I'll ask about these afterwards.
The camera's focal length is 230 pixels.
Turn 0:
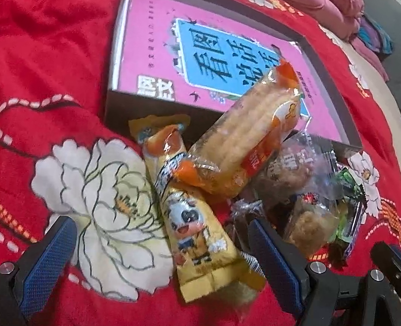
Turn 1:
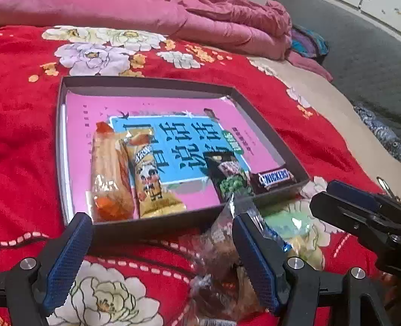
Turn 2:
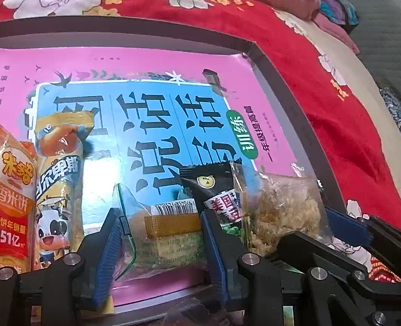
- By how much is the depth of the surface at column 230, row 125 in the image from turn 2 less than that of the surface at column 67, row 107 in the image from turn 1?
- 0.052 m.
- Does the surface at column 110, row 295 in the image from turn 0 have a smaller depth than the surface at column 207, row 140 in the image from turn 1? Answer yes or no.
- Yes.
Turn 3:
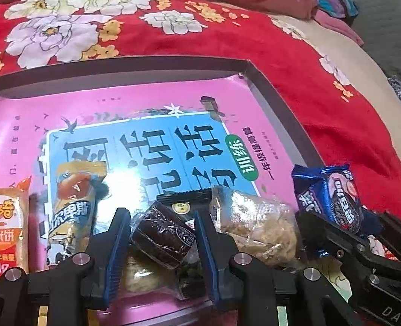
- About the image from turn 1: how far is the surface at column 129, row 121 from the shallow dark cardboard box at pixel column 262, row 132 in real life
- 0.215 m.
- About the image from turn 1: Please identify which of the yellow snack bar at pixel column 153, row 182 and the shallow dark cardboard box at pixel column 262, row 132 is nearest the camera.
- The yellow snack bar.
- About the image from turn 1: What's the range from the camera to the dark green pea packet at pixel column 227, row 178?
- 0.261 m.
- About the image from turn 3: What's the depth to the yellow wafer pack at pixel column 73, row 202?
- 0.125 m.
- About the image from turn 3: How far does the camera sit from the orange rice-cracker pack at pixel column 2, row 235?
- 0.095 m.
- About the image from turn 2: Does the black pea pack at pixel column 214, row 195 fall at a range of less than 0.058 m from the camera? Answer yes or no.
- No.
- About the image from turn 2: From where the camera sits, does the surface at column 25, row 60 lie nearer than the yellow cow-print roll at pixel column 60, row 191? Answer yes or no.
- No.
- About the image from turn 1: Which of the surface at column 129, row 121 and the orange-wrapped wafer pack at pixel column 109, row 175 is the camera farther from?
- The surface at column 129, row 121.
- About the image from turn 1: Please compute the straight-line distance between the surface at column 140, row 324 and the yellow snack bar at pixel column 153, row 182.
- 0.123 m.
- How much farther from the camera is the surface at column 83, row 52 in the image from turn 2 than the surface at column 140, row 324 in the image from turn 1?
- 0.035 m.
